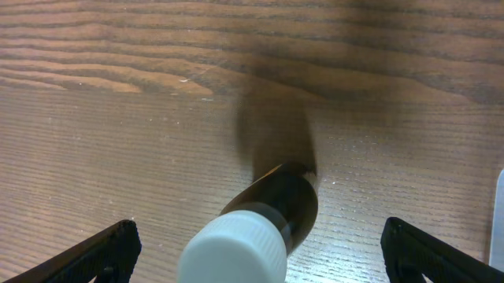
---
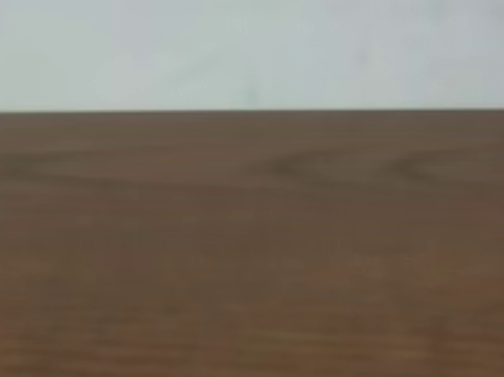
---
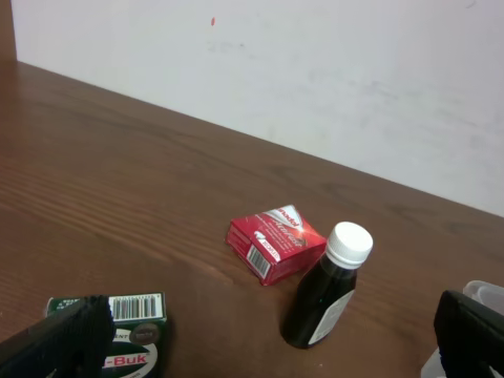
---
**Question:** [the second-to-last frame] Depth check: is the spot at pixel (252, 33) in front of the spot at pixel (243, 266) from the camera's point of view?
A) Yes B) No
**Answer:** B

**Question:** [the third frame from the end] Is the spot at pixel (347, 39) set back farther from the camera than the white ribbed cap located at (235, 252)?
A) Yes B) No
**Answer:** A

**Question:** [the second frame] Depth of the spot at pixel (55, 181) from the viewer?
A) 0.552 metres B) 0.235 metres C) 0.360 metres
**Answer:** A

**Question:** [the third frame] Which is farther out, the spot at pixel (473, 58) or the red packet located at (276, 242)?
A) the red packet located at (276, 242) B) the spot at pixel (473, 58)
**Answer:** B

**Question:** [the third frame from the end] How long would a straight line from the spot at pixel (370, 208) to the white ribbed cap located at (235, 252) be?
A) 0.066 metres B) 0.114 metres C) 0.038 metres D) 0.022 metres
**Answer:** B

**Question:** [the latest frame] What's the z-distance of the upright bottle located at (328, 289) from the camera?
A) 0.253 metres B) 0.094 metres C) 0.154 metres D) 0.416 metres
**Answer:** A

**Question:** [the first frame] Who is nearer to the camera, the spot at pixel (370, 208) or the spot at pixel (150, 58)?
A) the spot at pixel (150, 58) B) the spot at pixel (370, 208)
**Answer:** B

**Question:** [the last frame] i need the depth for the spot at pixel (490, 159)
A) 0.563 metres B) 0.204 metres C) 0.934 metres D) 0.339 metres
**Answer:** A

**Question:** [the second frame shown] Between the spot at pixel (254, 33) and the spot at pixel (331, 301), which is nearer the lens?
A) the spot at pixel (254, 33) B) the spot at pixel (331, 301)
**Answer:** B

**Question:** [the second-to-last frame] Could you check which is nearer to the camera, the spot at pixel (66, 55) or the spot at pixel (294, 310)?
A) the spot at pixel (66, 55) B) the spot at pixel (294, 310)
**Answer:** B

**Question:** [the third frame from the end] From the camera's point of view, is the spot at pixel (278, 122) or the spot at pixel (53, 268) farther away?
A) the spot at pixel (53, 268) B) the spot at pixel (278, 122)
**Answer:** B

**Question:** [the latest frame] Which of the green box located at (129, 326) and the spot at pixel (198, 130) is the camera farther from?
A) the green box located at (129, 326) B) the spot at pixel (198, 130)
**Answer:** B

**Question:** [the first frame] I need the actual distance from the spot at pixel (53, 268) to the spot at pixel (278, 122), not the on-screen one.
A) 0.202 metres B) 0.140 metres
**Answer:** B

